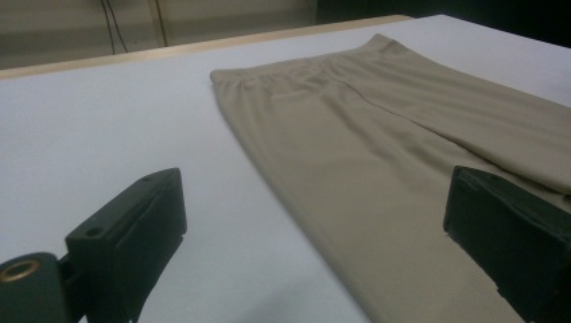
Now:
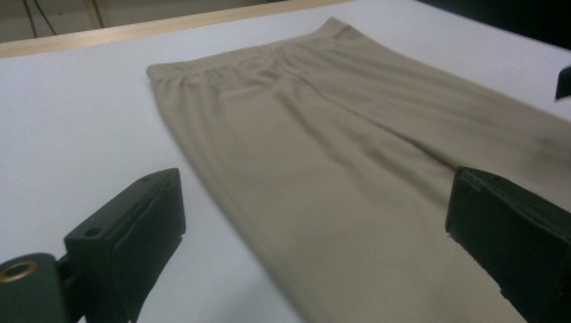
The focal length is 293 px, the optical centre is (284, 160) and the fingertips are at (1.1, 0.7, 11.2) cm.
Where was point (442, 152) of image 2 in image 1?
[485, 151]
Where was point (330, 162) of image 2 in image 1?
[372, 155]
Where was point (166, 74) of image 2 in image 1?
[226, 78]
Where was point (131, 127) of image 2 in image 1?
[195, 118]
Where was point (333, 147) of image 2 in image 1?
[375, 143]
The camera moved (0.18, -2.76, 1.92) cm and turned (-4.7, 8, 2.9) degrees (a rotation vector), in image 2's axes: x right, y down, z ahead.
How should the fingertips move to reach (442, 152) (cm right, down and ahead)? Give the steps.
Match in image 1: (485, 151)
Lens distortion: small
Corrected for the turn = (485, 151) rotated by (4.7, -8, -2.9) degrees = (430, 120)
Shift in y = 120 − 152 = -32 px
Pixels from centre = 120 − 160 = -40 px
Depth = (focal length × move down − pixels from centre × move ahead) / shift = (293 × (-2.76) − (-40) × 1.92) / (-32) = (-808.68 − (-76.8)) / (-32) = -731.88 / (-32) = 22.9 cm
Right of the camera ≈ 12.5 cm
Down from the camera ≈ -0.6 cm
From the fingertips = (right, down, depth) − fingertips = (12.5, -0.6, 22.9) − (1.1, 0.7, 11.2) = (11.4, -1.3, 11.7) cm
Would the fingertips close on that exact spot? no
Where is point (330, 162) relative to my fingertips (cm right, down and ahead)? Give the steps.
Match in image 1: (372, 155)
Lens distortion: small
Corrected for the turn = (372, 155) rotated by (4.7, -8, -2.9) degrees = (328, 128)
Shift in y = 128 − 162 = -34 px
Pixels from centre = 128 − 160 = -32 px
Depth = (focal length × move down − pixels from centre × move ahead) / shift = (293 × (-2.76) − (-32) × 1.92) / (-34) = (-808.68 − (-61.44)) / (-34) = -747.24 / (-34) = 22.0 cm
Right of the camera = (x − centre x) × depth / focal length = (330 − 284) × 22.0 / 293 = 3.5 cm
Down from the camera = (y − centre y) × depth / focal length = (162 − 160) × 22.0 / 293 = 0.2 cm
From the fingertips = (right, down, depth) − fingertips = (3.5, 0.2, 22.0) − (1.1, 0.7, 11.2) = (2.4, -0.5, 10.8) cm
Would the fingertips close on that exact spot? no
